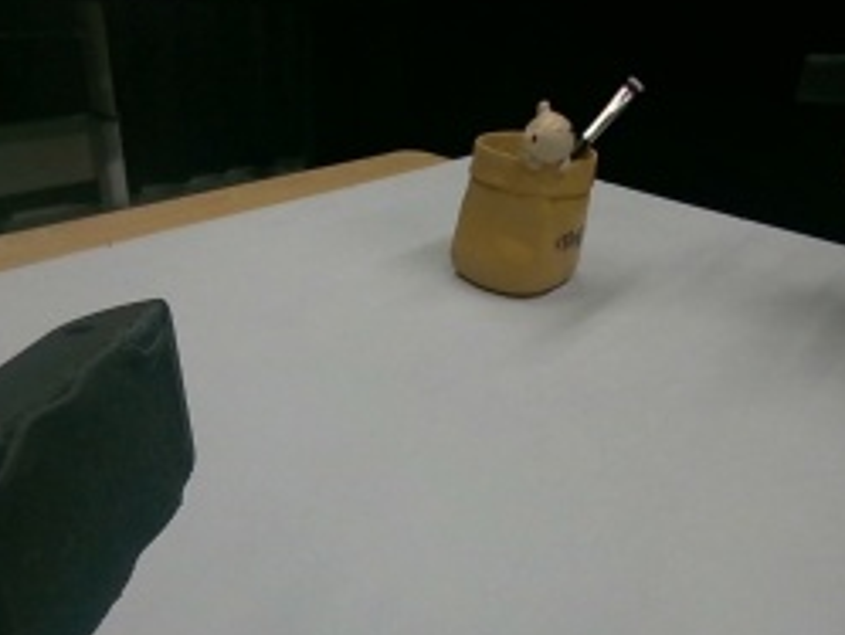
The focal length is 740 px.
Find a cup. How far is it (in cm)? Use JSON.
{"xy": [524, 198], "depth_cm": 40.2}
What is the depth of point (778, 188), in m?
0.798
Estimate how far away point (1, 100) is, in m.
1.694
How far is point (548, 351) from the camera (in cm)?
37.7
